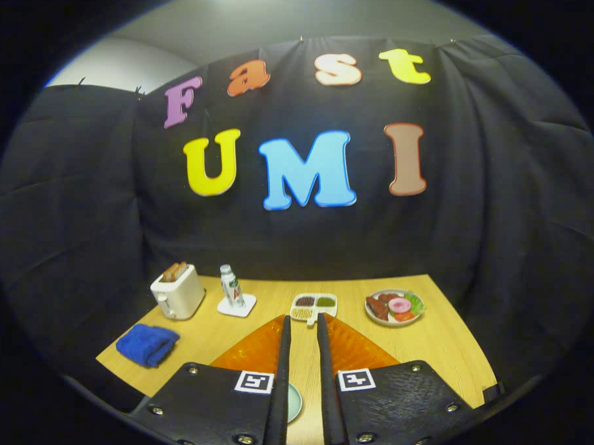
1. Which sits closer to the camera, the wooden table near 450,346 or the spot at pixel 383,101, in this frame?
Out of the wooden table near 450,346 and the spot at pixel 383,101, closest to the camera is the wooden table near 450,346.
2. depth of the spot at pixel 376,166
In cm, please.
In camera coordinates, the spot at pixel 376,166 has a depth of 69.3 centimeters.
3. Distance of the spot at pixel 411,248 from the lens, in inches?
The spot at pixel 411,248 is at a depth of 29.7 inches.
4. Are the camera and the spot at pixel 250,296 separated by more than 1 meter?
nope
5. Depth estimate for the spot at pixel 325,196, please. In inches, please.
The z-distance from the camera to the spot at pixel 325,196 is 29.7 inches.
